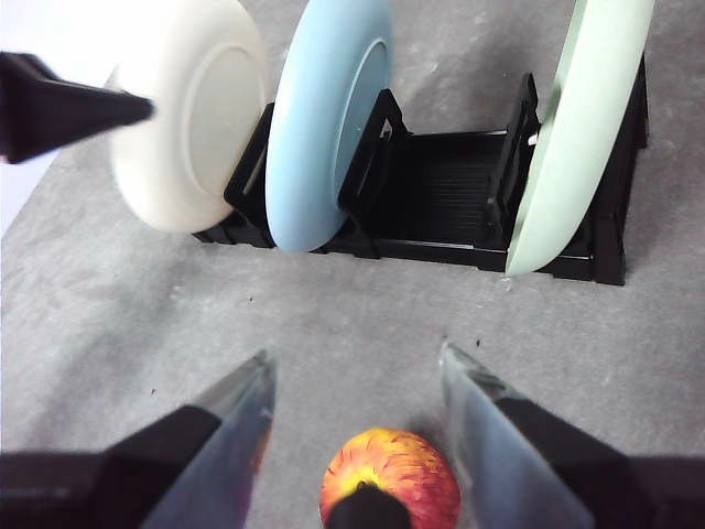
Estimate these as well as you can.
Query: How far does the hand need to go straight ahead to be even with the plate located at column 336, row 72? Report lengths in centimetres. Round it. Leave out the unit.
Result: 18
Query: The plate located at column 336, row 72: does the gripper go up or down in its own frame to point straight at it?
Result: up
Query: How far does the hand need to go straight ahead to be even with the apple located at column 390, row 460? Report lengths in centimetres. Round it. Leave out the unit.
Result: 9
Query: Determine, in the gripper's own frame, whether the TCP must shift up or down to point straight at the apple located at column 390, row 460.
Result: down
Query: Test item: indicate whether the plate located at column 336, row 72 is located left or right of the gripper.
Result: left
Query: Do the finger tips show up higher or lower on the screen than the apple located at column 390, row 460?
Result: higher
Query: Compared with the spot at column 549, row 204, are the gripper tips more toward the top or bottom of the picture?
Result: bottom
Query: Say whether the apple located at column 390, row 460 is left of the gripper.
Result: nope
